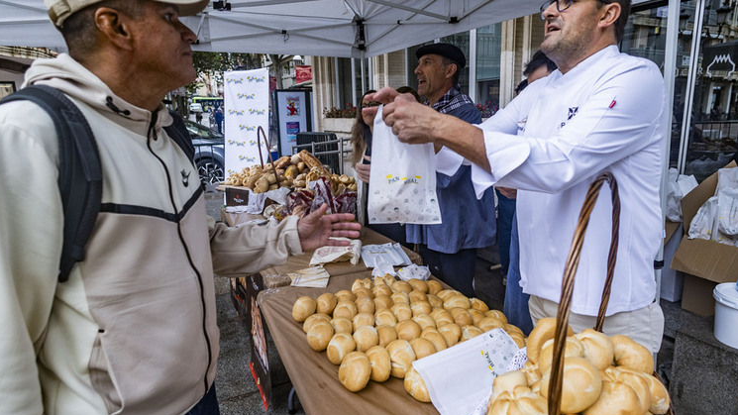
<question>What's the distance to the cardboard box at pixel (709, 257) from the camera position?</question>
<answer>Roughly 2.02m</answer>
